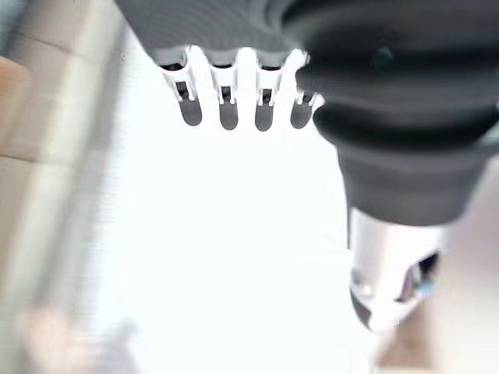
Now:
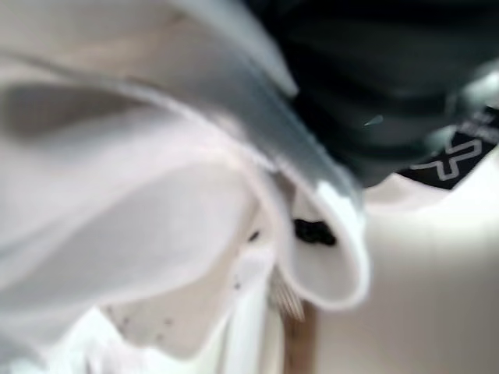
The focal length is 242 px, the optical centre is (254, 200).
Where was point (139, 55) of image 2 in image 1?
out of view
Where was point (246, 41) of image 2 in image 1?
out of view
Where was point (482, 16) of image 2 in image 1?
on the gripper
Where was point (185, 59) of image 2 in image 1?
out of view
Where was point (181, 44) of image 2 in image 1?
out of view
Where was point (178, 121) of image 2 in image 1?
out of view
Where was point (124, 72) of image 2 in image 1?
out of view
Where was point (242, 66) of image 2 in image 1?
out of view
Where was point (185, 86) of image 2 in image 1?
out of view
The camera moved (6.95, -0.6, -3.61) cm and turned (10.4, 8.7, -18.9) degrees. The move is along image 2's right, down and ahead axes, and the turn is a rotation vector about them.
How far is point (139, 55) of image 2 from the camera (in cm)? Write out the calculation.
In image 1: out of view, so can't triangulate
Depth ≈ 6.9 cm
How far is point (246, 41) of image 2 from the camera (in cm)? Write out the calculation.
In image 1: out of view, so can't triangulate
Depth ≈ 8.2 cm
